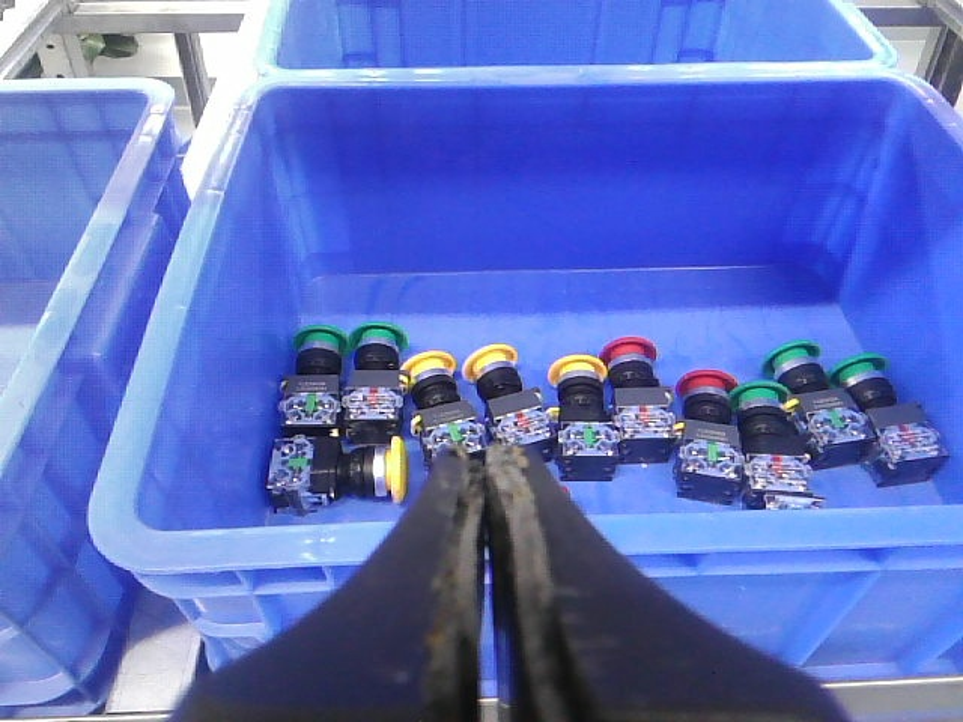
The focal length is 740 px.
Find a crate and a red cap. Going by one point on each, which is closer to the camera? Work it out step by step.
Crate: pixel (393, 36), depth ≈ 73.2 cm
Red cap: pixel (707, 376), depth ≈ 46.6 cm
Depths: 46.6 < 73.2
Answer: red cap
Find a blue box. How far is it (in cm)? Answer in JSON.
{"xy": [719, 218], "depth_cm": 54.2}
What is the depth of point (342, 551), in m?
0.245
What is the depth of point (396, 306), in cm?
54.4
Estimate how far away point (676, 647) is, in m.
0.062
